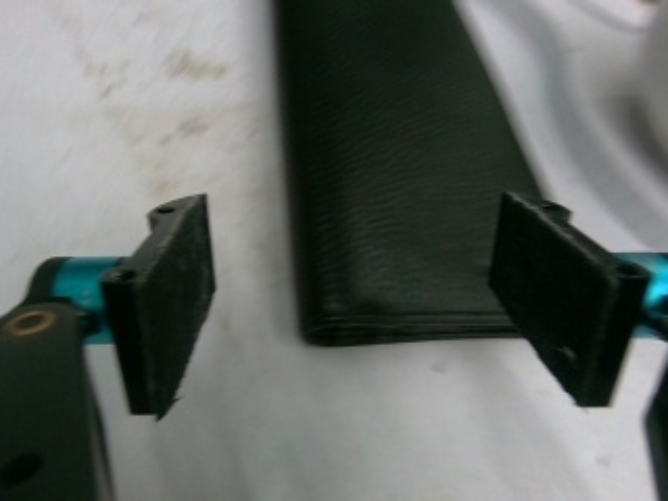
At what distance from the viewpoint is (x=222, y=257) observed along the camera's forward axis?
12.8 cm

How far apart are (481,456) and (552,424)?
2.7cm

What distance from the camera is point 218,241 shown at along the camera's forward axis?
0.130 metres

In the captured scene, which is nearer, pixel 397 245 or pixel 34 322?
pixel 34 322

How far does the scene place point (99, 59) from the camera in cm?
15.3

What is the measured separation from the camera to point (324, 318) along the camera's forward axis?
0.369 feet

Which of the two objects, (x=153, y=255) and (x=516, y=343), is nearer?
(x=153, y=255)

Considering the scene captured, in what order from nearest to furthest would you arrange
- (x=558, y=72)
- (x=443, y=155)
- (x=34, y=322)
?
(x=34, y=322) < (x=443, y=155) < (x=558, y=72)

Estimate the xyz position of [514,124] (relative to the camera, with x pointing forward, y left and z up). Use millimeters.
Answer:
(171, -67, 47)

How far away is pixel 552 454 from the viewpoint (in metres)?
0.128

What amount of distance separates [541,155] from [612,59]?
77mm

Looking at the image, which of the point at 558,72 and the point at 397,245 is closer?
the point at 397,245

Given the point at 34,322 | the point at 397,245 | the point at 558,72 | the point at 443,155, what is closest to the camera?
the point at 34,322

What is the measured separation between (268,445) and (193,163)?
8.7 centimetres

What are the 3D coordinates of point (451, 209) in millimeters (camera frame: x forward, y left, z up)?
(139, -36, 12)

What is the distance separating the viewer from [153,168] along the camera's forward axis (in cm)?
13.7

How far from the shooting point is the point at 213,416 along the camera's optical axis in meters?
0.107

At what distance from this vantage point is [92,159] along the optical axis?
0.133 meters

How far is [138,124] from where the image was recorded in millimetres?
144

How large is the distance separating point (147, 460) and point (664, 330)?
0.341 feet

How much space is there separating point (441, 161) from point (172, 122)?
9.0 cm

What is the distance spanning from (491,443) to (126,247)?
0.112 meters

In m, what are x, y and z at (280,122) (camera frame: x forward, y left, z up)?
(0.161, 0.019, 0.046)
